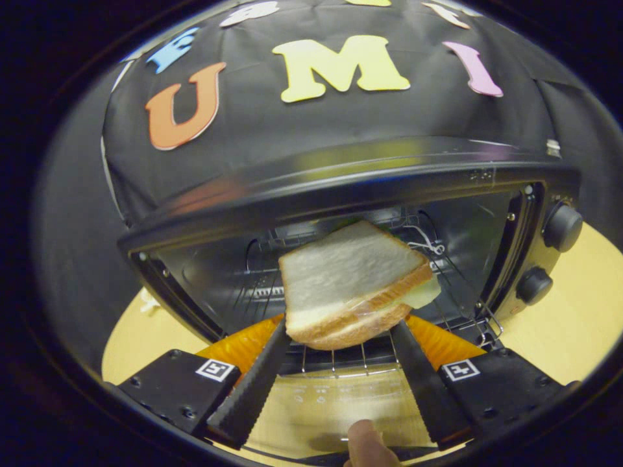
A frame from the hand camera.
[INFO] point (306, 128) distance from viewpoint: 0.454 meters
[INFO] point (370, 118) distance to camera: 0.432 meters
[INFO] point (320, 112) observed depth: 0.437 meters
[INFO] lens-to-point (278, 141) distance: 0.469 meters
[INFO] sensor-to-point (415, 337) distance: 0.096 meters
